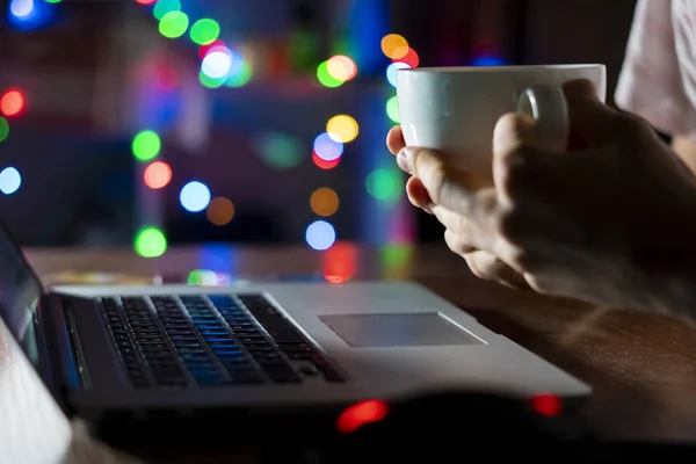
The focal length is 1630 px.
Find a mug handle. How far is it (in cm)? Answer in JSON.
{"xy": [546, 115], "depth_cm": 81.6}
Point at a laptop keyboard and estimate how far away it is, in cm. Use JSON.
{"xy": [210, 342], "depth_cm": 92.9}
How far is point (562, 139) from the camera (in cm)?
81.5
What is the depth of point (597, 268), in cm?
80.6
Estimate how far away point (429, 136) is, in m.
0.884
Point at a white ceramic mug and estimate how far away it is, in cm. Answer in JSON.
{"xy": [483, 103], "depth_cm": 85.9}
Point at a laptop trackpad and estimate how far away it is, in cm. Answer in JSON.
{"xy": [398, 330], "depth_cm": 101.6}
